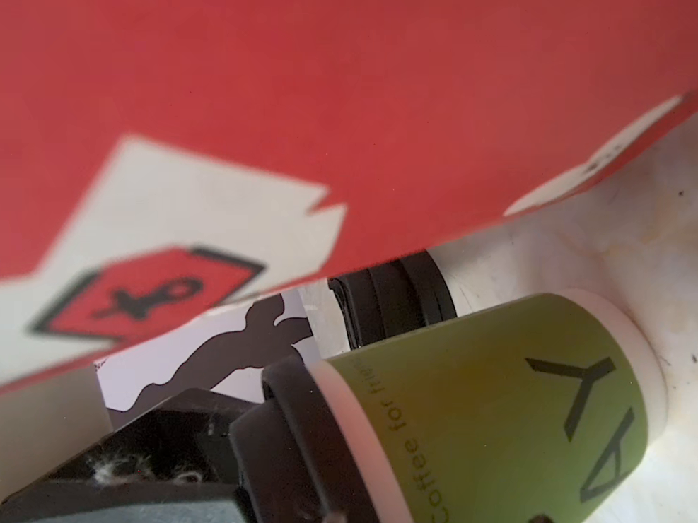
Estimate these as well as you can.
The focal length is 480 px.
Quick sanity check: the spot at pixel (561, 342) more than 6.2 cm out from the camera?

Yes

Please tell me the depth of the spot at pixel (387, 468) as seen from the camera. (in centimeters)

About 10.4 cm

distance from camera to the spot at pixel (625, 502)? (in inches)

About 6.6 in

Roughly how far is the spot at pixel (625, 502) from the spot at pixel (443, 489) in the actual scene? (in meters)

About 0.114 m

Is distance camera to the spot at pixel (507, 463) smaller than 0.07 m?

No

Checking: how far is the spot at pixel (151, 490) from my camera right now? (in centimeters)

About 15.0 cm

